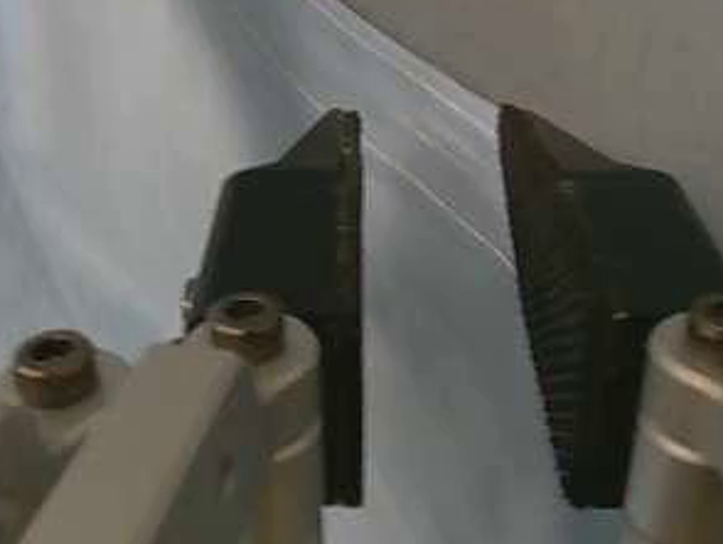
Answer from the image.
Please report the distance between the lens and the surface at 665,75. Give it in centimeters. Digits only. 17.8
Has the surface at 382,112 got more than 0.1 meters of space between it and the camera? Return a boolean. True
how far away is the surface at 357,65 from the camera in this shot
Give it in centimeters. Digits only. 17.8
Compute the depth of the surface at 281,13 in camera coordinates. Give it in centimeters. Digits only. 17.7
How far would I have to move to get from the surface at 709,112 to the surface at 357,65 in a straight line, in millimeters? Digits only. 76
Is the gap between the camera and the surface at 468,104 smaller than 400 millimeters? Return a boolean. True
